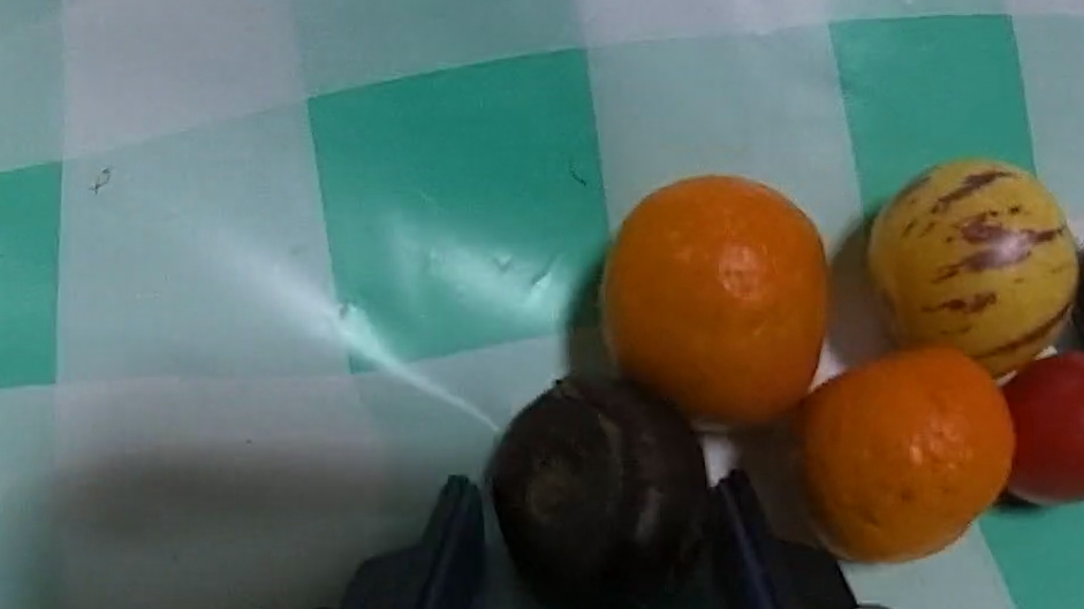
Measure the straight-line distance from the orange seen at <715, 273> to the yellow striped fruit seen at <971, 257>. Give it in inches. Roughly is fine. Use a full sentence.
The actual distance between the orange seen at <715, 273> and the yellow striped fruit seen at <971, 257> is close to 2 in.
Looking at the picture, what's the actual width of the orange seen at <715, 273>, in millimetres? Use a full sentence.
A gripper closing on the orange seen at <715, 273> needs an opening of about 37 mm.
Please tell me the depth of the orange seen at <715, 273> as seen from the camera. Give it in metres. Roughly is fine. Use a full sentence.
The camera sees the orange seen at <715, 273> at a depth of 0.11 m.
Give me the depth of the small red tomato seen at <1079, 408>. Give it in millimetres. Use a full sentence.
The depth of the small red tomato seen at <1079, 408> is 107 mm.
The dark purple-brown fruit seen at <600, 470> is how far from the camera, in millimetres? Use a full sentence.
The dark purple-brown fruit seen at <600, 470> is at a depth of 104 mm.
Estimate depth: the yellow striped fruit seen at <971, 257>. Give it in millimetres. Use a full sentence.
From where the picture was taken, the yellow striped fruit seen at <971, 257> is about 111 mm away.
